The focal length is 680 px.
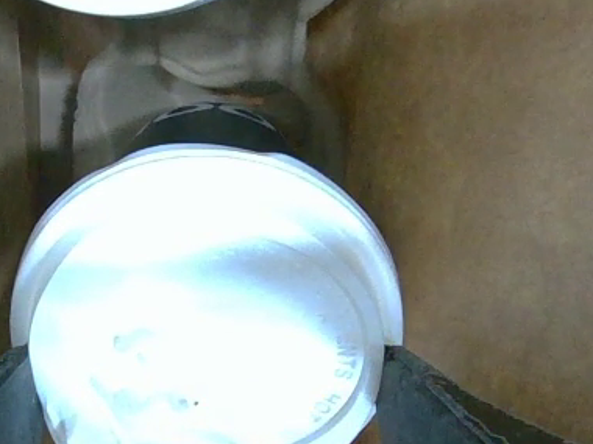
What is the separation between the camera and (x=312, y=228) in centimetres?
13.2

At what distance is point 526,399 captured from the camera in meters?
0.14

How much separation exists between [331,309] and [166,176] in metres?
0.04

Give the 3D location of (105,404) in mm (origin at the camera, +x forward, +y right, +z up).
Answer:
(140, -41, -39)

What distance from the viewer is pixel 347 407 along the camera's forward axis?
0.15 metres

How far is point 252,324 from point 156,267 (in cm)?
2.3

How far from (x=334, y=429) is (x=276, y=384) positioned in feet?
0.06

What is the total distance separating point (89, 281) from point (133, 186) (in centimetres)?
2.1

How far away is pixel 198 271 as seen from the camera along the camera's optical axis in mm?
133

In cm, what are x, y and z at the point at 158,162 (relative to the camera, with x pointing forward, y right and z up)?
(12.7, -2.6, 1.1)

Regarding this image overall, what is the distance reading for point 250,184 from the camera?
12.8cm

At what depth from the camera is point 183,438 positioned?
0.15 m

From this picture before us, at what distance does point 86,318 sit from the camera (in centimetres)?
13.3

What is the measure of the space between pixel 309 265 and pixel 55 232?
5.1 centimetres

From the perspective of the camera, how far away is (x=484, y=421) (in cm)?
10.0

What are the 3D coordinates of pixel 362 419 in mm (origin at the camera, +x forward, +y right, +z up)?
(148, 14, -44)

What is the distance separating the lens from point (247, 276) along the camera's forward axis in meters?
0.13
